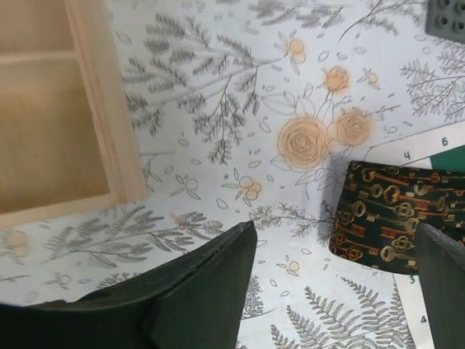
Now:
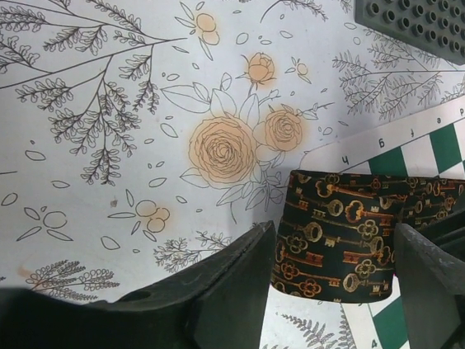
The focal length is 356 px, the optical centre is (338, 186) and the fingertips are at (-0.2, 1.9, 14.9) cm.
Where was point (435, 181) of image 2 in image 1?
out of view
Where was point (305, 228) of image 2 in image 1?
[353, 205]
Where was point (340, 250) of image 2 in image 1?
[379, 226]
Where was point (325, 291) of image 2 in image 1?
[365, 257]
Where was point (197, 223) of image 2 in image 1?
[280, 196]
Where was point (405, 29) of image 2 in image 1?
out of view
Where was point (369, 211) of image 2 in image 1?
[405, 195]
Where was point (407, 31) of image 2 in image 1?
out of view
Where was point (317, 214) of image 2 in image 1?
[361, 195]
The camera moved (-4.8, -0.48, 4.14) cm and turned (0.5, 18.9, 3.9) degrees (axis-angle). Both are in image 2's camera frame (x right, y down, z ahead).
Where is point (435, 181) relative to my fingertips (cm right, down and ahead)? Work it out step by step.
In image 1: out of view, so can't triangulate
Depth by eye ≈ 29.9 cm
Right of the camera = (x − centre x) × depth ÷ focal length = (435 − 338) × 29.9 ÷ 356 = 8.1 cm
Down from the camera = (y − centre y) × depth ÷ focal length = (181 − 186) × 29.9 ÷ 356 = -0.4 cm
Offset = (right, down, depth) − fingertips = (8.1, -0.4, 29.9) − (-0.2, 1.9, 14.9) = (8.3, -2.3, 15.0) cm
Between the fingers? no
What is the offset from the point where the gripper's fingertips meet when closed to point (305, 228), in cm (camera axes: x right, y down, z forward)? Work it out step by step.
In image 1: (353, 205)
Lens distortion: small
With the camera's turn undone = (353, 205) rotated by (-0.5, -18.9, -3.9) degrees = (234, 212)
Shift in x = 234 − 305 = -71 px
Pixels from centre = 234 − 338 = -104 px
Depth = (focal length × move right − pixels from centre × move ahead) ÷ shift = (356 × (-4.8) − (-104) × 4.14) ÷ (-71) = (-1708.8 − (-430.56)) ÷ (-71) = -1278.24 ÷ (-71) = 18.0 cm
Right of the camera = (x − centre x) × depth ÷ focal length = (305 − 338) × 18.0 ÷ 356 = -1.7 cm
Down from the camera = (y − centre y) × depth ÷ focal length = (228 − 186) × 18.0 ÷ 356 = 2.1 cm
Offset = (right, down, depth) − fingertips = (-1.7, 2.1, 18.0) − (-0.2, 1.9, 14.9) = (-1.5, 0.2, 3.1) cm
Between the fingers? no
